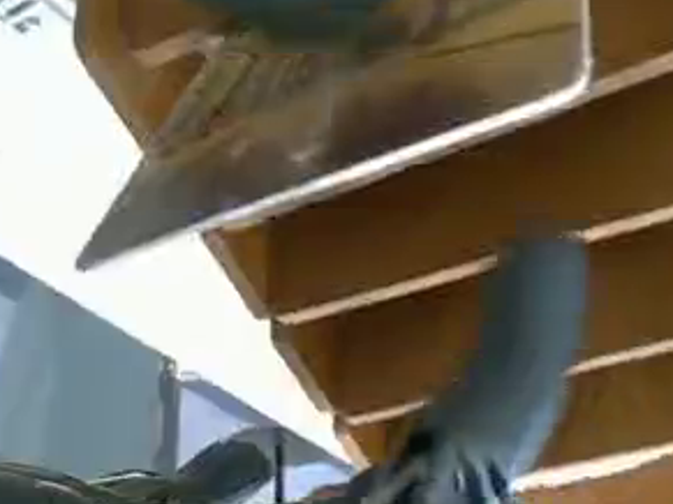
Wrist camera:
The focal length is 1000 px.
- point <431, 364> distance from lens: 7 in.
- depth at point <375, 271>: 7 in.
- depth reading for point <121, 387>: 56 in.
